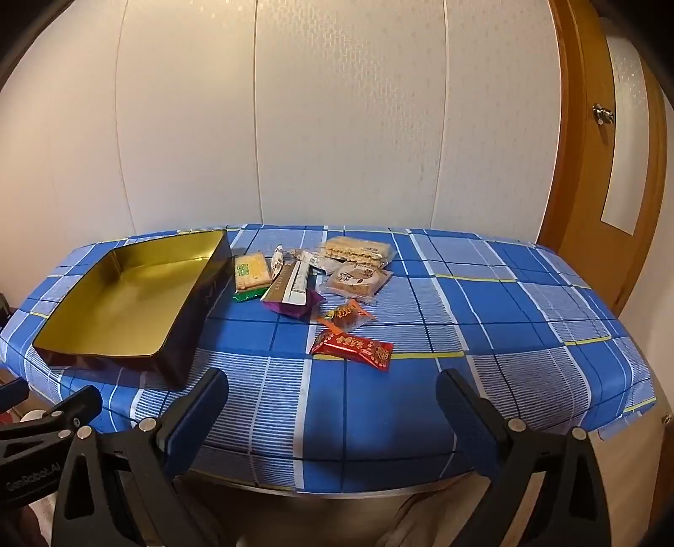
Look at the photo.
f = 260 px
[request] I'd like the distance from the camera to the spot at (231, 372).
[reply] around 23.7 cm
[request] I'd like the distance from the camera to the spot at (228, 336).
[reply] around 27.6 cm
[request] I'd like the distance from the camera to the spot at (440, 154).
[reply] around 46.6 cm
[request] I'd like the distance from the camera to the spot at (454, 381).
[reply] around 9.0 cm
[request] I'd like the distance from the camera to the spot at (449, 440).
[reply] around 17.7 cm
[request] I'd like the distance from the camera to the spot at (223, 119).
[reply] around 42.1 cm
